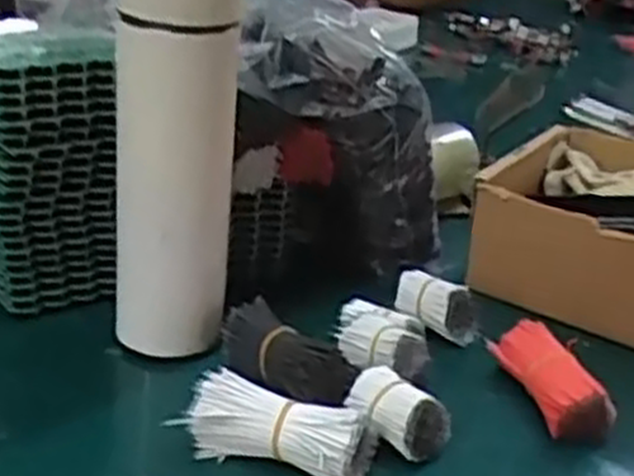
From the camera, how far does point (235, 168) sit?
0.575 m

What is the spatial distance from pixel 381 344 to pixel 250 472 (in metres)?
0.116

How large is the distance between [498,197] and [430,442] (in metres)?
0.193

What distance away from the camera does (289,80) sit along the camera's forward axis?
571mm

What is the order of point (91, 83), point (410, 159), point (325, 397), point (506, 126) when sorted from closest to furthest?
point (325, 397) → point (91, 83) → point (410, 159) → point (506, 126)

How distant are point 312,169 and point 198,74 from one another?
152mm

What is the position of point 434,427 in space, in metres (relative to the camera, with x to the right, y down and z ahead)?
(0.061, 0.099, 0.495)

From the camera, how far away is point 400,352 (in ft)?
1.792

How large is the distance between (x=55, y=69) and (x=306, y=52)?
139 millimetres

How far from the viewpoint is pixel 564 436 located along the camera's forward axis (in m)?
0.515

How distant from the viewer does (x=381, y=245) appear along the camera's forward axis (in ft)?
2.116

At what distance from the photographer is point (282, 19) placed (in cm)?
55.4

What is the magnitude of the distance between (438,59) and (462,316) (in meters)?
0.795

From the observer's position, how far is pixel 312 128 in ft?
1.975

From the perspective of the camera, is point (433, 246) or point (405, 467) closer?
point (405, 467)

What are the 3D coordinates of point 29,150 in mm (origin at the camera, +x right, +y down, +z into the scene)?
(-161, -49, 553)

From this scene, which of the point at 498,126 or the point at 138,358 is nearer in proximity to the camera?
the point at 138,358

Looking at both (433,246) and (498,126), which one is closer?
(433,246)

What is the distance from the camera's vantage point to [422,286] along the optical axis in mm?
614

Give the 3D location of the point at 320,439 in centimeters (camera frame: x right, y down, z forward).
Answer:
(0.2, 9.8, 46.5)

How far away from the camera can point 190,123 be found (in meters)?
0.515

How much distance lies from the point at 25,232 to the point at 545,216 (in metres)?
0.316

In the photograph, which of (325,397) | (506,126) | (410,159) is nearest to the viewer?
(325,397)
